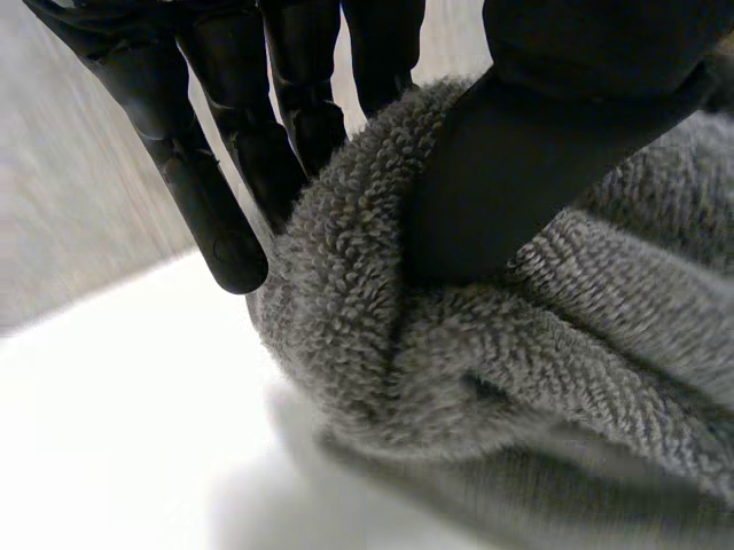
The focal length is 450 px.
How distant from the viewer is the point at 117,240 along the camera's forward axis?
591mm

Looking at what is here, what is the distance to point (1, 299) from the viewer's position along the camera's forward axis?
1.744 ft

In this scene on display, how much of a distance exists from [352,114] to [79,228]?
17.57 inches

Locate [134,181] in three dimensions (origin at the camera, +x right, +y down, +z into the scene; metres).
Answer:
(-0.307, -0.128, 0.589)

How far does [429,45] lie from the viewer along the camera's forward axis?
82.4 centimetres

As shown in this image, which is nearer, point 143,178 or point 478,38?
point 143,178

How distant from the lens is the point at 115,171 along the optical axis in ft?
1.882

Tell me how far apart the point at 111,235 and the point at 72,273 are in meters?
0.066

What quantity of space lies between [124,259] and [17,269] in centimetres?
11.5

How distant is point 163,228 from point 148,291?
10.4 centimetres

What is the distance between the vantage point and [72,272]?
1.865 feet

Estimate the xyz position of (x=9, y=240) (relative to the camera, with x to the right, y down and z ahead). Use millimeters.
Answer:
(-422, -46, 525)

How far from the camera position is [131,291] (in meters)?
0.571

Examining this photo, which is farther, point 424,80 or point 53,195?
point 424,80

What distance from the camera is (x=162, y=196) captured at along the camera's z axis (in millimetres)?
613

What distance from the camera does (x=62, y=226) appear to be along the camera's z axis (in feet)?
1.813
